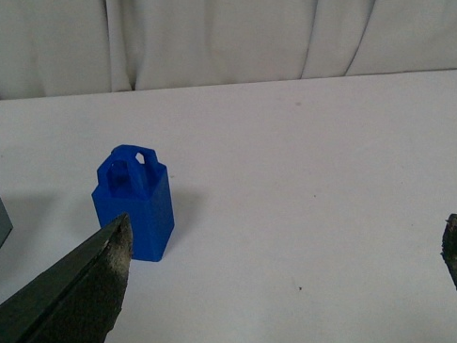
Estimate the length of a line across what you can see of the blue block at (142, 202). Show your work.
Real size ≈ 5.9 cm
Edges: (95, 208), (170, 199)
Size in the image = √((170 − 95)² + (208 − 199)²) = 76 px
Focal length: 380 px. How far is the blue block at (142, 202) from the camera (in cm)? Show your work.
Distance = focal length × real size / size in the image = 380 × 5.9 / 76 = 29.5 cm
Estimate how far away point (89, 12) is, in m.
0.496
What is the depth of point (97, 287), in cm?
8.0
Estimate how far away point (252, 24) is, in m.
0.560
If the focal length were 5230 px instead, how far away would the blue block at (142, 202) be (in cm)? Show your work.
Distance = focal length × real size / size in the image = 5230 × 5.9 / 76 = 406.0 cm
